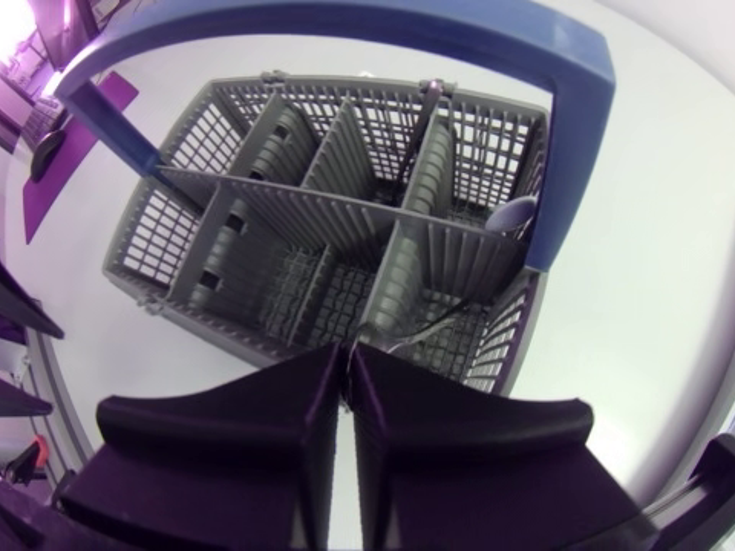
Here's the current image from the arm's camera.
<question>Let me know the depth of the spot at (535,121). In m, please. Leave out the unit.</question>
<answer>0.145</answer>
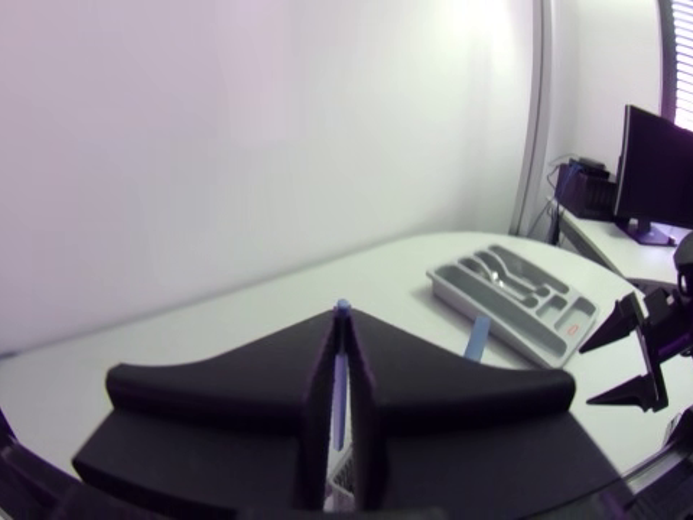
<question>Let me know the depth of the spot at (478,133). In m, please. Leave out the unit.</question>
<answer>1.039</answer>
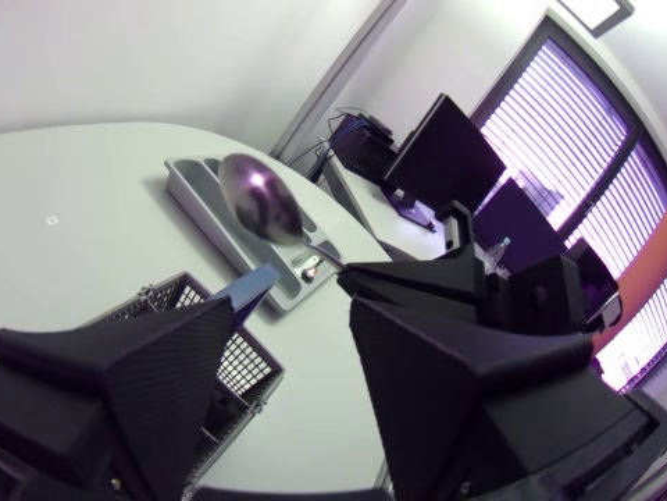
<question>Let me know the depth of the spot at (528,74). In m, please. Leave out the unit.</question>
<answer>1.725</answer>
